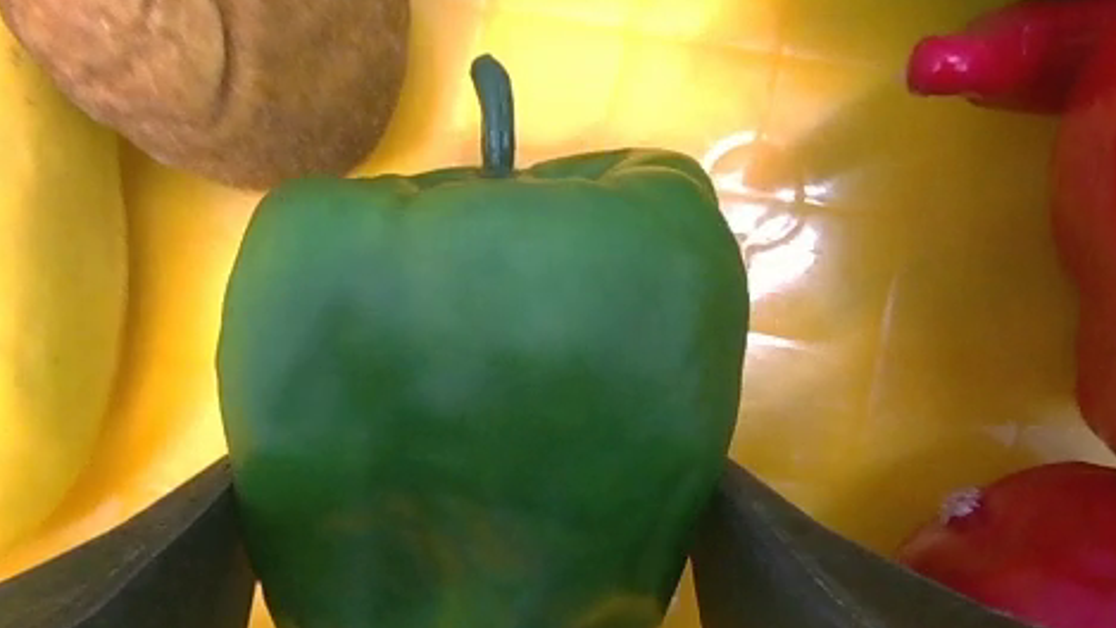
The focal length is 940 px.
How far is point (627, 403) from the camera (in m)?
0.103
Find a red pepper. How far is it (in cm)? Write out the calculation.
Position in the image: (1019, 58)
Opposite edges: (1018, 1), (1032, 109)
Apparent size = √((1032 - 1018)² + (109 - 1)²) = 109 px
True size ≈ 1.4 cm
Depth = focal length × true size / apparent size = 940 × 1.4 / 109 = 12.1 cm
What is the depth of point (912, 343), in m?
0.170
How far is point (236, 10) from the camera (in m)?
0.123
